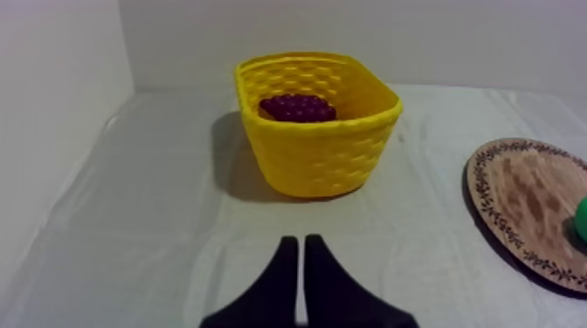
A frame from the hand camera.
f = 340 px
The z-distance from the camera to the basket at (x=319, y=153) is 362 mm.
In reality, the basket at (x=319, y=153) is 177 mm wide.
